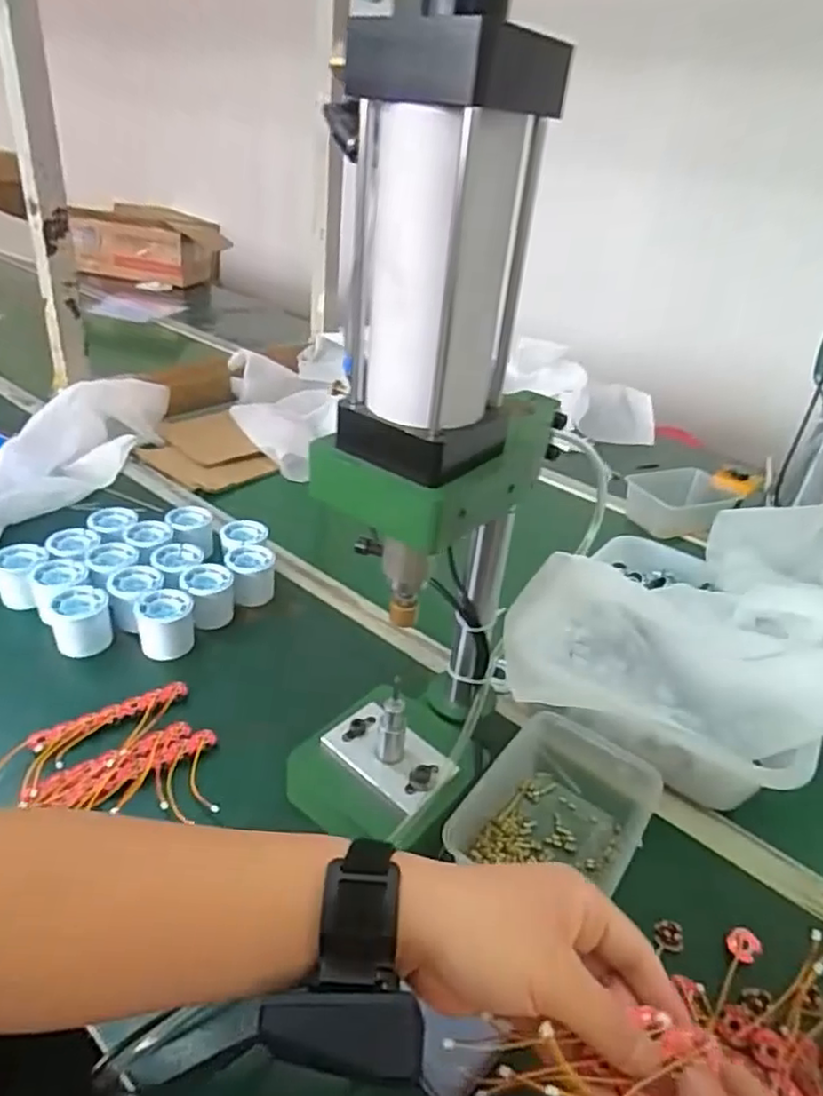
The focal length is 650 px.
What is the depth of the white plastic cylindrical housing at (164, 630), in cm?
67.6
